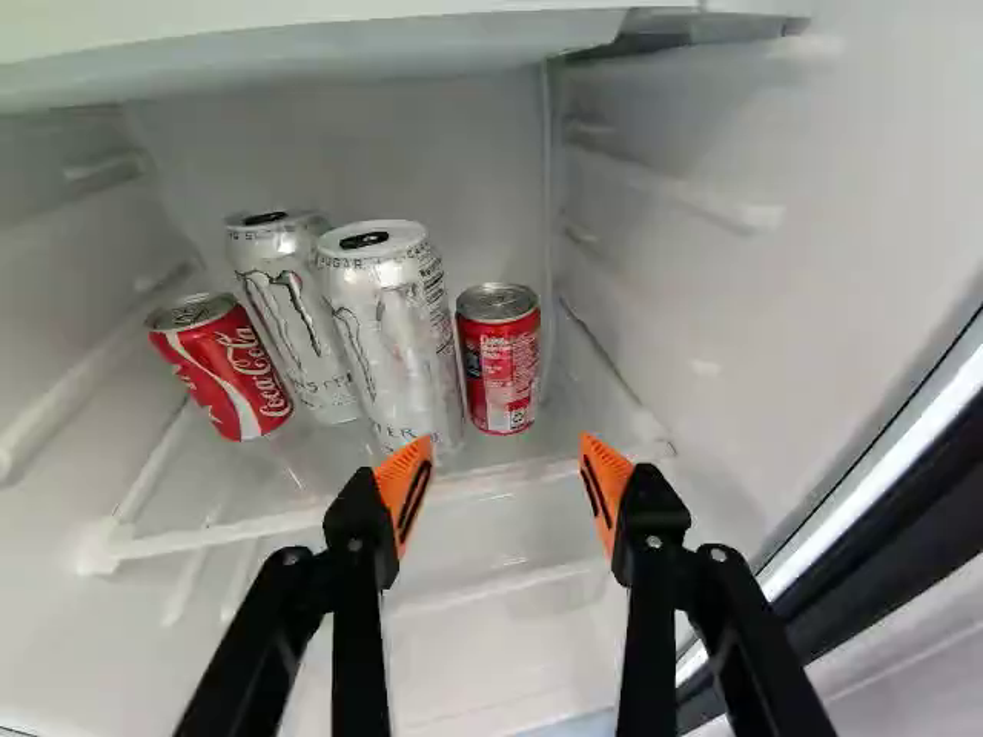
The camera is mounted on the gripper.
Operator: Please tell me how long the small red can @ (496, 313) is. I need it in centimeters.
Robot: close to 11.1 cm
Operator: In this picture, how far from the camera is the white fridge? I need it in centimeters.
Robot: Roughly 18.4 cm from the viewpoint.
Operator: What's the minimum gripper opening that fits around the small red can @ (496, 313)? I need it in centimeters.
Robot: It's about 5.1 cm across.
